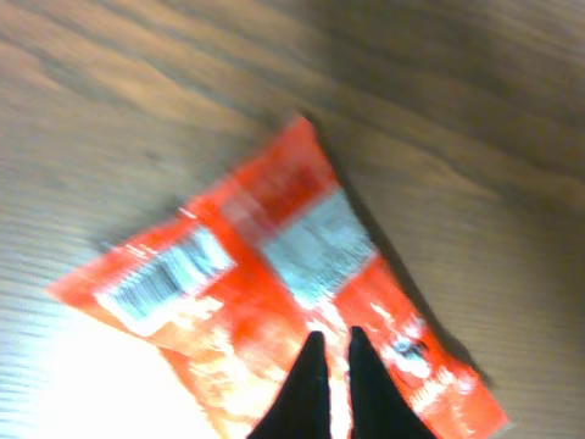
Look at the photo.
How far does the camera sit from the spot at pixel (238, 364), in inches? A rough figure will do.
6 in

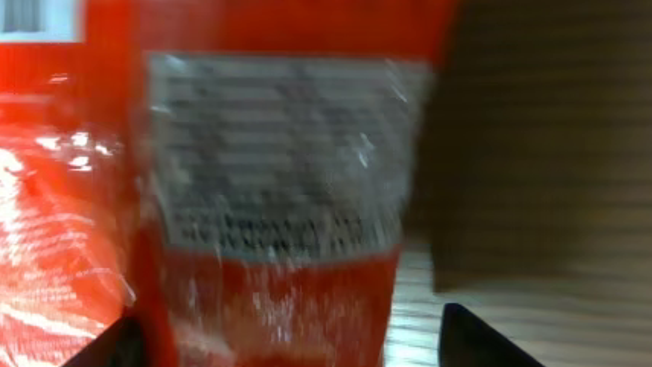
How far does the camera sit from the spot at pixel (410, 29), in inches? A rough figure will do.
3 in

